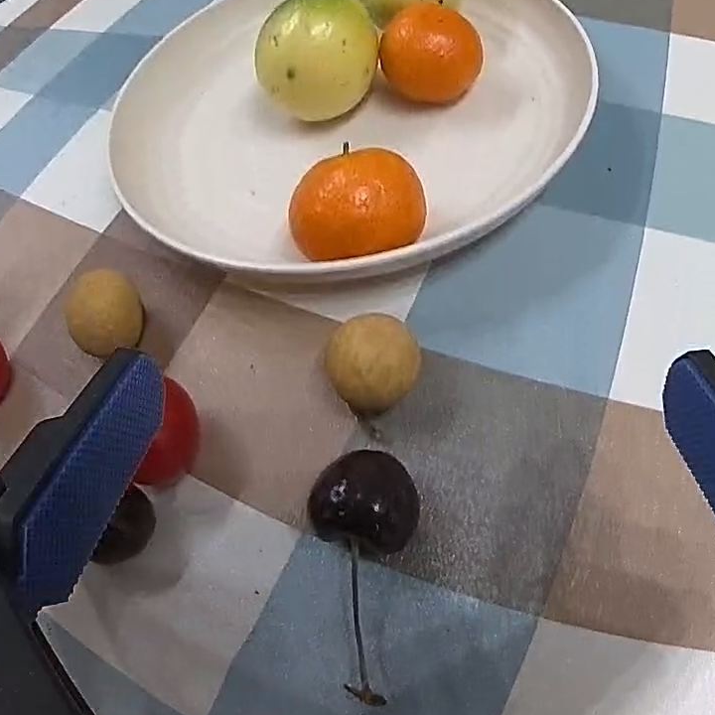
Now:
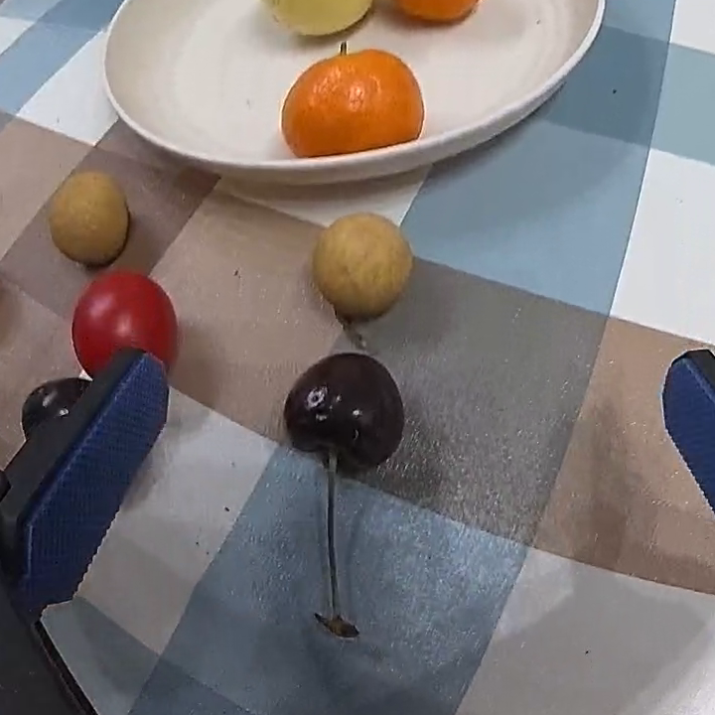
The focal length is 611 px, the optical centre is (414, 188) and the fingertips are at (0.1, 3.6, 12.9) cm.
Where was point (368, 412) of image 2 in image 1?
[386, 503]
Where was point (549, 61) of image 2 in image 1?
[546, 145]
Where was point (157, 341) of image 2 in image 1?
[179, 436]
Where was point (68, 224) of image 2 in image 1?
[85, 324]
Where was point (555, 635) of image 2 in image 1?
[565, 696]
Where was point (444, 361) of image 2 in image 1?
[454, 449]
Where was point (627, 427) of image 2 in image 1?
[628, 502]
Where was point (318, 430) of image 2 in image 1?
[341, 524]
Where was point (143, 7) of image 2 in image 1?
[143, 89]
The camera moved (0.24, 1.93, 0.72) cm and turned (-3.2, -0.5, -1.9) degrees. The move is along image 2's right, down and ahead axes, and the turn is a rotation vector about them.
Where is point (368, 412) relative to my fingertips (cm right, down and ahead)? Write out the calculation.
Same point in image 1: (386, 503)
Lens distortion: too large to triangulate
Depth ≈ 13.3 cm
Right of the camera ≈ -1.0 cm
Down from the camera ≈ 5.1 cm
From the fingertips = (right, down, depth) - fingertips = (-1.0, 5.1, 13.3) - (0.1, 3.6, 12.9) = (-1.1, 1.5, 0.4) cm
Between the fingers? maybe
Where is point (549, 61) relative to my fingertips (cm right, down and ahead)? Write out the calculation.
Same point in image 1: (546, 145)
Lens distortion: small
Corrected for the turn = (546, 145) rotated by (3.2, 0.5, 1.9) degrees = (554, 115)
Disparity in y = 115 - 61 = 54 px
Pixels from centre = 115 - 188 = -73 px
Depth = (focal length * move down - pixels from centre * move ahead) / disparity = (611 * 1.93 - (-73) * 0.72) / 54 = (1179.23 - (-52.56)) / 54 = 1231.79 / 54 = 22.8 cm
Right of the camera ≈ 5.2 cm
Down from the camera ≈ -4.9 cm
From the fingertips = (right, down, depth) - fingertips = (5.2, -4.9, 22.8) - (0.1, 3.6, 12.9) = (5.1, -8.5, 9.9) cm
Between the fingers? no
